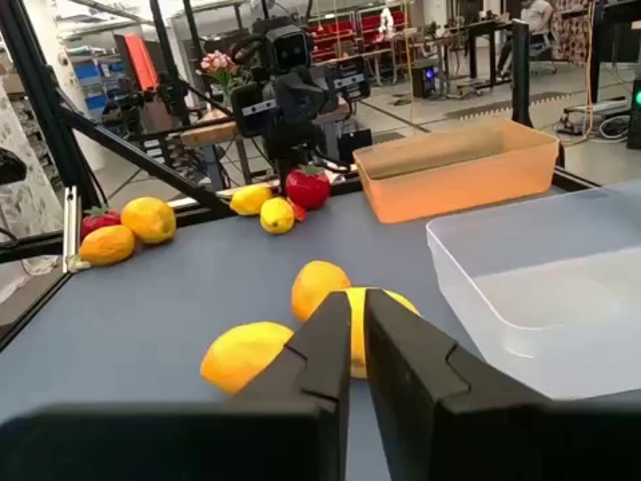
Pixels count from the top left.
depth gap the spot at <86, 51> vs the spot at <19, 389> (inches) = 105
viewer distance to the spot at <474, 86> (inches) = 162
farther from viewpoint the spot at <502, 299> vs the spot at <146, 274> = spot at <146, 274>
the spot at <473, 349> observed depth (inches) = 13
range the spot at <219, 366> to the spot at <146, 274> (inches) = 11
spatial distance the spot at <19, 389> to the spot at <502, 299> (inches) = 17
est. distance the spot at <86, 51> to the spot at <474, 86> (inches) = 131
